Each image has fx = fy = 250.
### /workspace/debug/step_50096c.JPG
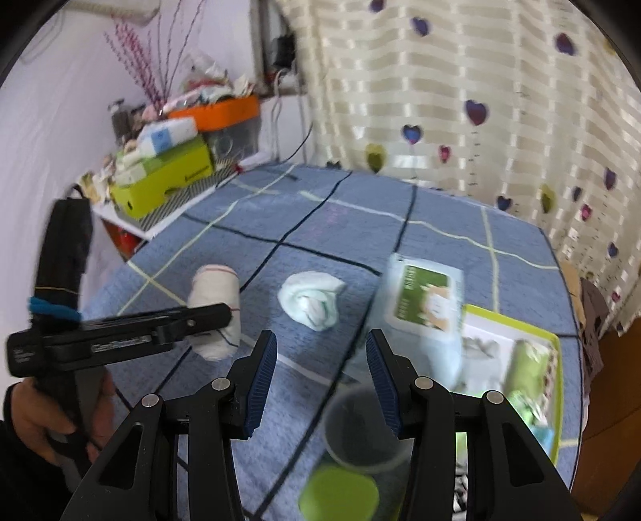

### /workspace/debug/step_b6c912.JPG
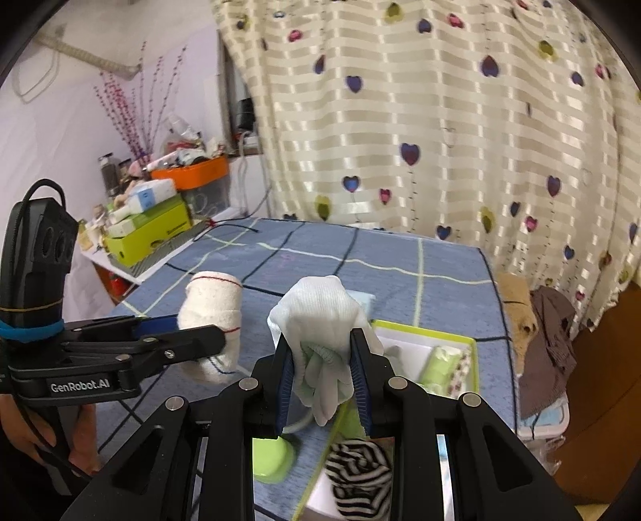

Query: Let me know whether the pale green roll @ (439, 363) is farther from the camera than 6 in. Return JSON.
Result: {"value": true}
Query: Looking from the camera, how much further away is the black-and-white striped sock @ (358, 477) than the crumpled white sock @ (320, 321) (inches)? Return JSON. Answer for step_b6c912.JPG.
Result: {"value_in": 1.8}
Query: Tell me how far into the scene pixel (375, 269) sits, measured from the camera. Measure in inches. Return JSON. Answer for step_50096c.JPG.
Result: {"value_in": 13.0}
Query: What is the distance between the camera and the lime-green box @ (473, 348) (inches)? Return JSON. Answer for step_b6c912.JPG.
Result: {"value_in": 11.1}
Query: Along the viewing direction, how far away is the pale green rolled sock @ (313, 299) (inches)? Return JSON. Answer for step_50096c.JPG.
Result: {"value_in": 9.7}
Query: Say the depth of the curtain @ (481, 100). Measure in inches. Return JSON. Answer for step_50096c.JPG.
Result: {"value_in": 14.5}
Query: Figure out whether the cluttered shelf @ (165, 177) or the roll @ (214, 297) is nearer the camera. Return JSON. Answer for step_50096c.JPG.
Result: {"value": "roll"}
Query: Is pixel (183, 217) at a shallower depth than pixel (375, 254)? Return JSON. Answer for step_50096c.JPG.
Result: {"value": false}
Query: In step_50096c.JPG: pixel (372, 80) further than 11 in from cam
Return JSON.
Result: {"value": true}
